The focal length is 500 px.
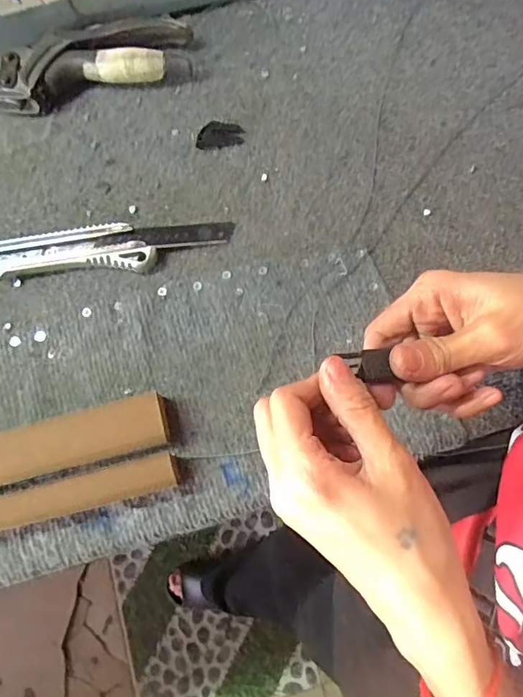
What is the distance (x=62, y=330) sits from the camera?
0.374 m

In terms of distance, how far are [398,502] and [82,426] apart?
219 mm

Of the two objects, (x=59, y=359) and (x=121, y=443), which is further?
(x=59, y=359)

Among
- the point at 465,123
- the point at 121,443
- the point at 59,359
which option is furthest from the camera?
the point at 465,123

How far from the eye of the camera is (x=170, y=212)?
395 millimetres

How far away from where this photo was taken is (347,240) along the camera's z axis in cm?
38.7

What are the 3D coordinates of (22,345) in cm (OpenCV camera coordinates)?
(-17.1, -0.1, 37.2)

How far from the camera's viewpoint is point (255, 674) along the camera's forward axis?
3.697 ft

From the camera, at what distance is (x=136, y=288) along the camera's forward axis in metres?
0.383

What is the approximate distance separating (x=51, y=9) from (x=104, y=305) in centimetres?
23.5

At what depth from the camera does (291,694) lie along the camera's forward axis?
1.101m

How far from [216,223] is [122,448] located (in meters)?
0.182

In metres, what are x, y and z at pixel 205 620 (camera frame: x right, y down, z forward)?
(-0.127, 0.624, 1.143)

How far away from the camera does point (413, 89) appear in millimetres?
423

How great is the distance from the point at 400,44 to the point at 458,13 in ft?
0.195

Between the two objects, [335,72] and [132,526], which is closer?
[132,526]

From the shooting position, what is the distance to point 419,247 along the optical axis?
0.382 m

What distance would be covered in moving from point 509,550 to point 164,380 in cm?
24.4

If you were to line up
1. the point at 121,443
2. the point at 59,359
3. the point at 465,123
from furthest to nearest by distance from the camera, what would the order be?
the point at 465,123
the point at 59,359
the point at 121,443

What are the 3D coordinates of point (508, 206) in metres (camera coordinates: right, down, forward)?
(0.192, -0.110, 0.384)

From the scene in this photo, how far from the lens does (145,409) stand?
0.335 meters

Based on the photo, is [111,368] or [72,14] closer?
[111,368]

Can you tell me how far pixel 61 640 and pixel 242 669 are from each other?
42.7 cm
